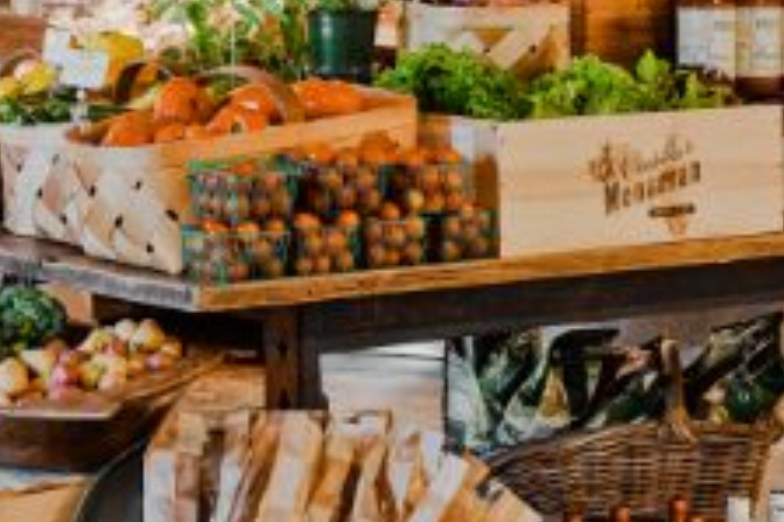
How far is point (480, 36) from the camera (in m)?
4.332
